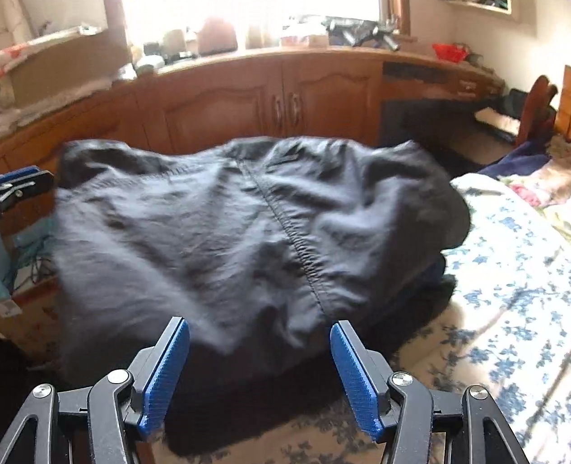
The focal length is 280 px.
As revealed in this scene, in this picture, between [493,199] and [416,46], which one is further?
[416,46]

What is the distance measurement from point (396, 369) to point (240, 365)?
17.5 centimetres

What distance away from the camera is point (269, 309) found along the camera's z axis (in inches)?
6.28

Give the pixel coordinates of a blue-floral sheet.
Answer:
(507, 313)

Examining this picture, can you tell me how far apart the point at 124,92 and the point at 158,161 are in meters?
0.452

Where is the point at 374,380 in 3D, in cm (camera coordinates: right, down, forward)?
(2.9, 4.5, 7.5)

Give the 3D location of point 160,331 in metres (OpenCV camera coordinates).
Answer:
(-0.066, 0.052, 0.129)

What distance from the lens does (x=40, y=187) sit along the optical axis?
168 mm

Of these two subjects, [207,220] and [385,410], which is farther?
[207,220]

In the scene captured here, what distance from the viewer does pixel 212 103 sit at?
647 millimetres

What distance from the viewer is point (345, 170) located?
0.815 ft

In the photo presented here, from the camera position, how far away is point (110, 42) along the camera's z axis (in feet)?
1.425

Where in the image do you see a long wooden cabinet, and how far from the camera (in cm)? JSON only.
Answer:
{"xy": [222, 101], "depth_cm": 65.6}

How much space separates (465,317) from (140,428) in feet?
1.148

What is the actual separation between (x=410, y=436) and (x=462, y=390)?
0.248 metres

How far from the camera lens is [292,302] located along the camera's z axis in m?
0.170

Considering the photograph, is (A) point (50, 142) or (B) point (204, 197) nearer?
(B) point (204, 197)

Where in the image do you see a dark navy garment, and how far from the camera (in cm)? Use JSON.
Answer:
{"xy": [249, 232], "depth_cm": 19.9}

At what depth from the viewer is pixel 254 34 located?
798 millimetres

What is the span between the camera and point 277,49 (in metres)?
0.690
